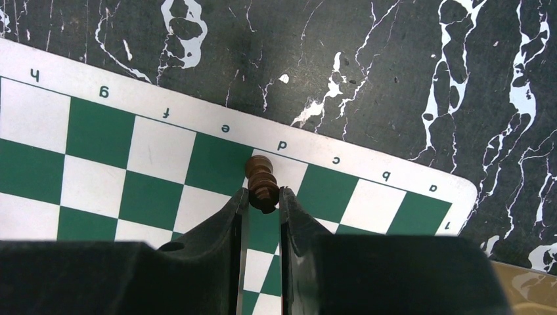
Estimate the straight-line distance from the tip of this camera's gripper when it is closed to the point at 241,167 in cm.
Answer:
4.2

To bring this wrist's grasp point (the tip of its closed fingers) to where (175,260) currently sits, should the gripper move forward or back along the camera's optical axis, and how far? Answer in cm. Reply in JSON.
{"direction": "back", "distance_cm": 10.6}

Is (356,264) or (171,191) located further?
(171,191)

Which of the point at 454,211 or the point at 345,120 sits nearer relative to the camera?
the point at 345,120

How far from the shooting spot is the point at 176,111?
0.561 feet

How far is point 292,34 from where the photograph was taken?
0.536 feet

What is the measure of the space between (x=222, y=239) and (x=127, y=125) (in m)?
0.128

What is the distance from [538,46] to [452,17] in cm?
6.0

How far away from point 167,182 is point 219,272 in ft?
0.435

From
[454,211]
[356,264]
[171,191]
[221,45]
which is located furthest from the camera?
[454,211]

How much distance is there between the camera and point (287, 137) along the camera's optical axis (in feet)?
0.594

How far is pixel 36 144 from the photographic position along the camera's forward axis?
17.1cm

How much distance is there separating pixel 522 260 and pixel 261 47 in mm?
261

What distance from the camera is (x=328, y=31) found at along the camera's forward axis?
0.538 feet

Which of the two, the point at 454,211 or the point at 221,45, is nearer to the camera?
the point at 221,45

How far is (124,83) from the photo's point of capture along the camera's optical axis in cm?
16.4

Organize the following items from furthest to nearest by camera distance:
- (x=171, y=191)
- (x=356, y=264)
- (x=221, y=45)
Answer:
1. (x=171, y=191)
2. (x=221, y=45)
3. (x=356, y=264)

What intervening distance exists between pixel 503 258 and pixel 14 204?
1.175 ft

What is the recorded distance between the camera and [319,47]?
16.7 cm

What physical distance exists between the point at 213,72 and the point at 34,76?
101 mm

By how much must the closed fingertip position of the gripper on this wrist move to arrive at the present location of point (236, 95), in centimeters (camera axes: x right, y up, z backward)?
(-1.8, 5.7, -2.3)

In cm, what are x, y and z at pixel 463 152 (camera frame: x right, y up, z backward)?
(12.7, 0.5, -19.4)

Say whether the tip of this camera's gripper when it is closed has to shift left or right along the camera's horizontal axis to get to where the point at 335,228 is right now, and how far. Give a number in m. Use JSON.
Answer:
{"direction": "right", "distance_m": 0.049}

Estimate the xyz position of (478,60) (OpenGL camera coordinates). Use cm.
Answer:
(12.4, 6.2, -17.5)

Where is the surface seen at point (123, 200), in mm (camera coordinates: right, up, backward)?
(-103, -26, -187)

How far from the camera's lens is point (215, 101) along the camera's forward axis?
17.2 centimetres

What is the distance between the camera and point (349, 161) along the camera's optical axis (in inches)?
7.44
